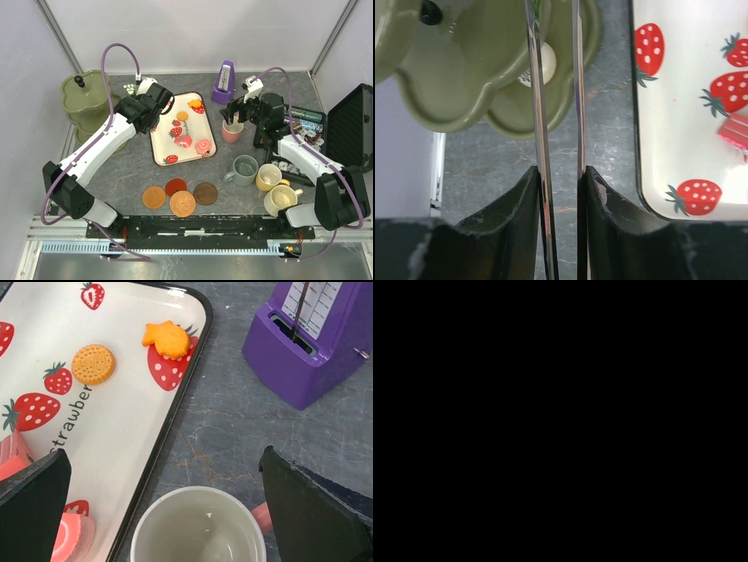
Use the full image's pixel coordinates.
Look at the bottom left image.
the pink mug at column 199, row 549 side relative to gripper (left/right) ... right
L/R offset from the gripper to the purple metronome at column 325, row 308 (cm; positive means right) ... +12.2
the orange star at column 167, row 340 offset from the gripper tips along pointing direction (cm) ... 22.2
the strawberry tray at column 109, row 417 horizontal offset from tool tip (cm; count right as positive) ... -5.9
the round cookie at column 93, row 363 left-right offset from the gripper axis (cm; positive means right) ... -8.0
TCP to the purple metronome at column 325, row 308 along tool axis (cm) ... 15.6
